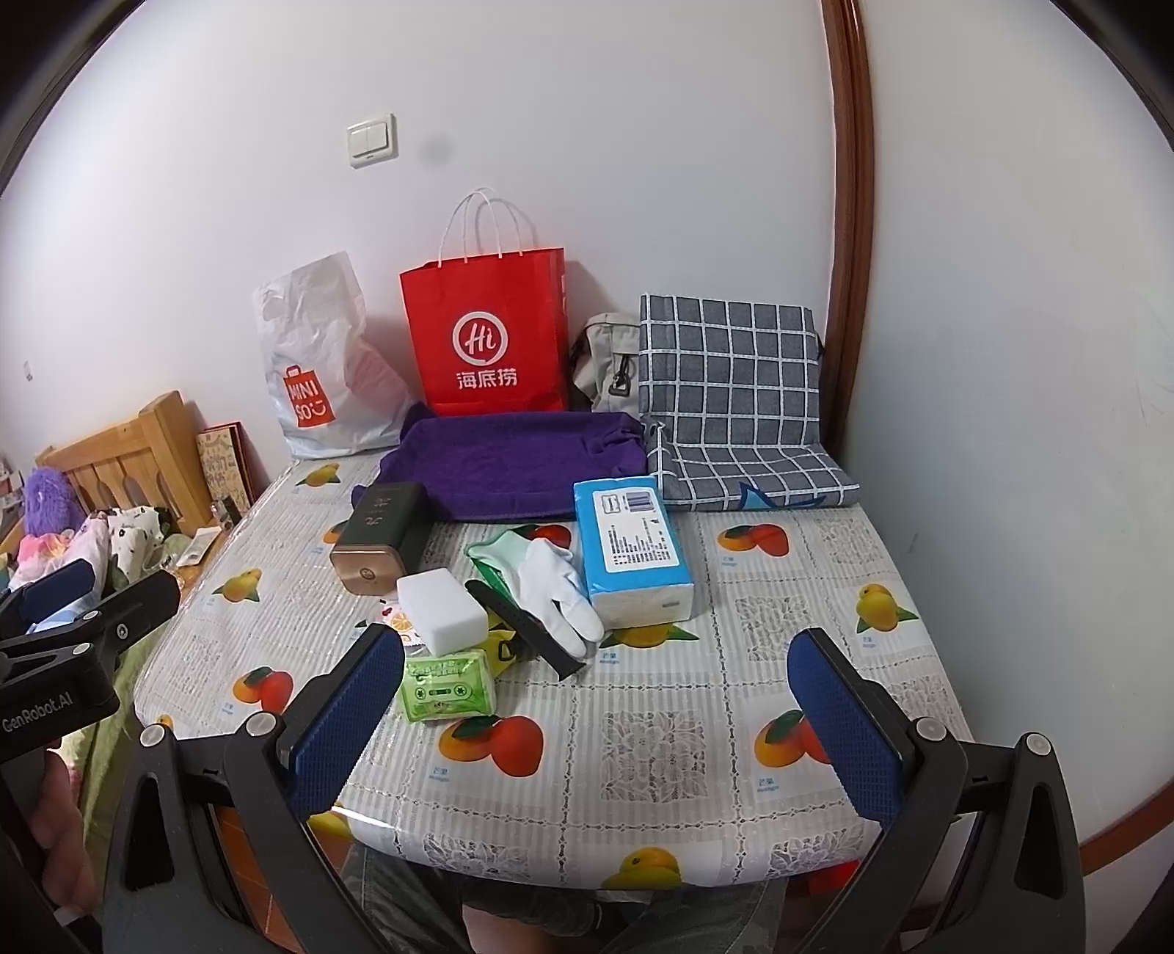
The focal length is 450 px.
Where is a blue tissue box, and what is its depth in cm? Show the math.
Pixel: (637, 577)
Edges: (582, 557), (678, 545)
Span in pixels = sqrt((678 - 582)^2 + (557 - 545)^2) = 97 px
Physical span ≈ 8.7 cm
Distance from the camera = focal length * physical span / span in pixels = 450 * 8.7 / 97 = 40.4 cm
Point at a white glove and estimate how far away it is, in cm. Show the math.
Pixel: (540, 574)
Edges: (520, 608), (571, 558)
Span in pixels = sqrt((571 - 520)^2 + (608 - 558)^2) = 71 px
Physical span ≈ 6.5 cm
Distance from the camera = focal length * physical span / span in pixels = 450 * 6.5 / 71 = 41.2 cm
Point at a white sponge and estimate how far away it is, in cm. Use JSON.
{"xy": [450, 621], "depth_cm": 32.3}
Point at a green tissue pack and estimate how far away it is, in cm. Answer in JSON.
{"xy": [442, 687], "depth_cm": 30.8}
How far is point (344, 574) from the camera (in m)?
0.418
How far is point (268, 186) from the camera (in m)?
0.525
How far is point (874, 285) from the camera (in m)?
0.596
